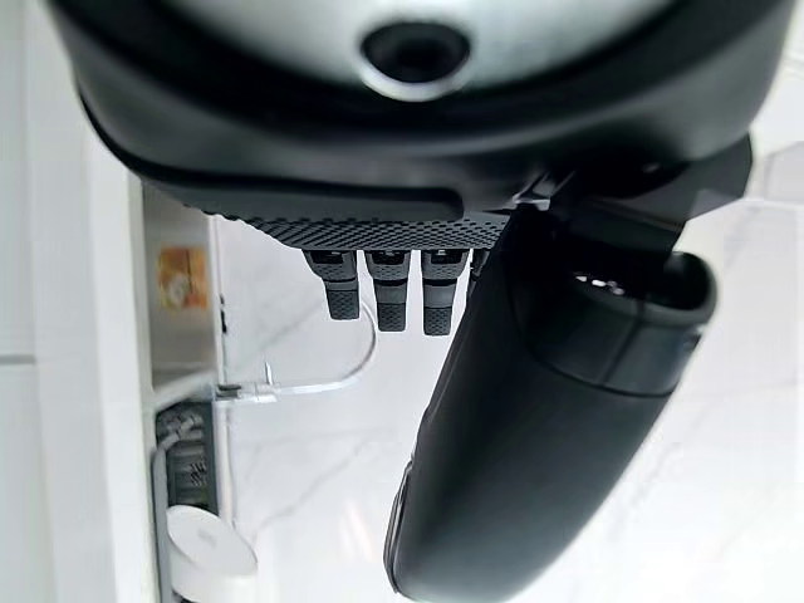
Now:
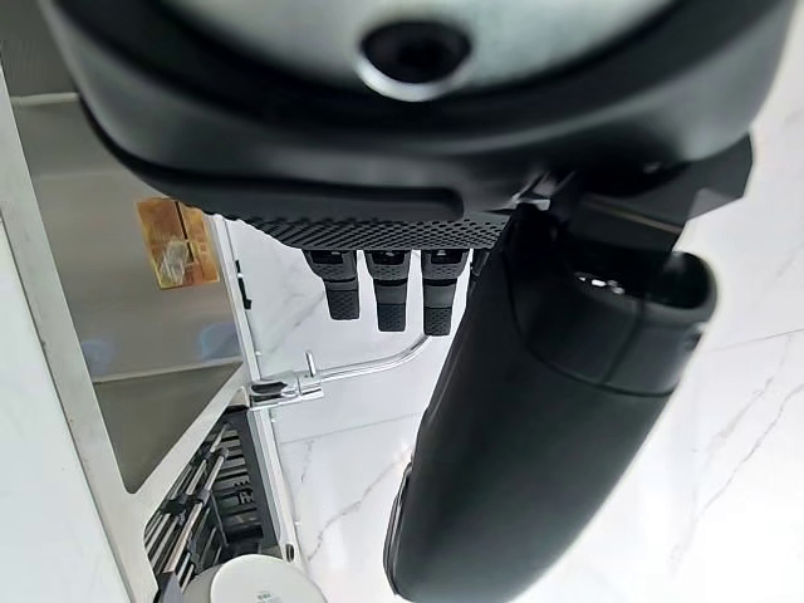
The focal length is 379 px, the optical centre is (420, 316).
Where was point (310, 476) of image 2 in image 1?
[255, 480]
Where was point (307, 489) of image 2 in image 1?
[250, 492]
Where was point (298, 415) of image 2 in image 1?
[251, 423]
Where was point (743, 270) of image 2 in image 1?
hidden
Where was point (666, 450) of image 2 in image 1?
hidden
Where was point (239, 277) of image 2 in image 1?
[221, 308]
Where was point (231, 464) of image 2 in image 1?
[193, 444]
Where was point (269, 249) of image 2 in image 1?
[248, 286]
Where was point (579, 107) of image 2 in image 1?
on the gripper
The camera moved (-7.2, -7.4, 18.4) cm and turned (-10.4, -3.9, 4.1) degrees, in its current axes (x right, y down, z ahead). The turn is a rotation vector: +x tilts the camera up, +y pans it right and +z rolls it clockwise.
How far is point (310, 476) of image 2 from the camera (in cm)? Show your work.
In image 1: (255, 480)
Lens distortion: small
Corrected for the turn = (255, 480) rotated by (10.4, 3.9, -4.1) degrees = (302, 410)
Shift in y = 410 - 476 = -66 px
Pixels from centre = 410 - 316 = 94 px
Depth = (focal length * move down - pixels from centre * move ahead) / shift = (379 * (-7.4) - 94 * 18.4) / (-66) = (-2804.6 - 1729.6) / (-66) = -4534.2 / (-66) = 68.7 cm
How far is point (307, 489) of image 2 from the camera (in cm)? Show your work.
In image 1: (250, 492)
Lens distortion: small
Corrected for the turn = (250, 492) rotated by (10.4, 3.9, -4.1) degrees = (299, 420)
Shift in y = 420 - 489 = -69 px
Pixels from centre = 420 - 316 = 104 px
Depth = (focal length * move down - pixels from centre * move ahead) / shift = (379 * (-7.4) - 104 * 18.4) / (-69) = (-2804.6 - 1913.6) / (-69) = -4718.2 / (-69) = 68.4 cm
